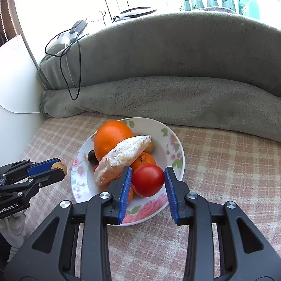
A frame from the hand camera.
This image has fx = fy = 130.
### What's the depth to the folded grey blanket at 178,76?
about 22.4 centimeters

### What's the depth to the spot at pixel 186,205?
about 7.3 centimeters

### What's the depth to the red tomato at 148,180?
about 11.5 centimeters

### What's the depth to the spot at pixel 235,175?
about 15.7 centimeters

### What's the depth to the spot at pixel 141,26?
about 16.9 centimeters

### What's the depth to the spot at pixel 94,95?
about 29.1 centimeters

